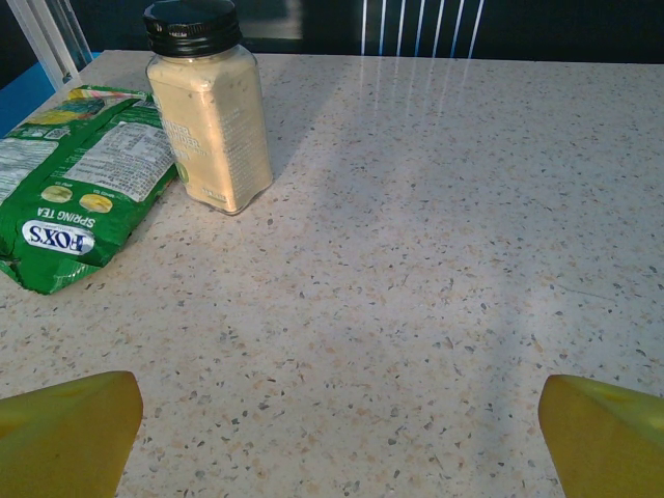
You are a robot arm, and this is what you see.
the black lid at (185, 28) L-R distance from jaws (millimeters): left by 68
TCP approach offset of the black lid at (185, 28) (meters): 0.130
